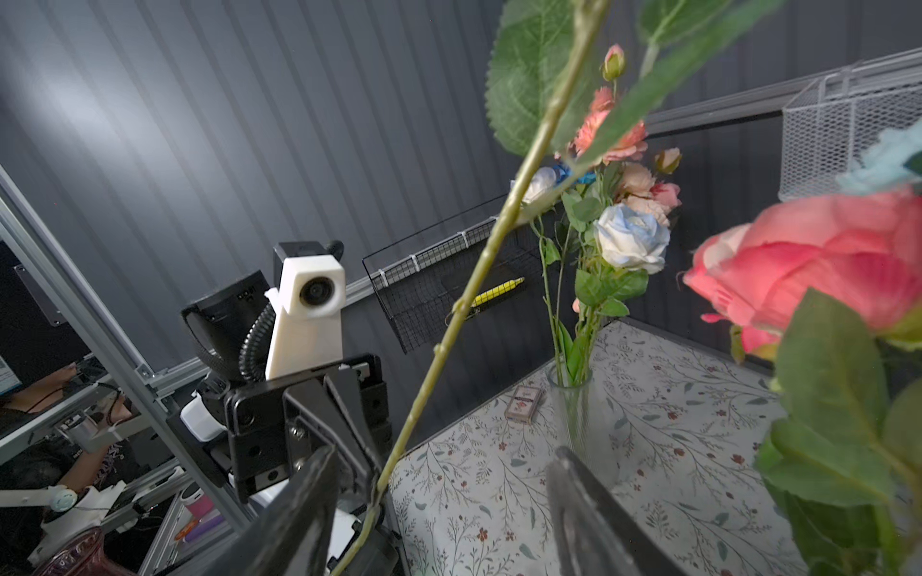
Direction to move the gripper sideways, toward the bright pink rose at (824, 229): right.
Looking at the image, the flower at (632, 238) is positioned relative to the green leaf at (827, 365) in this vertical direction: up.
toward the flower, the camera-relative depth direction for the green leaf: farther
To avoid the flower, the gripper should sidestep left.
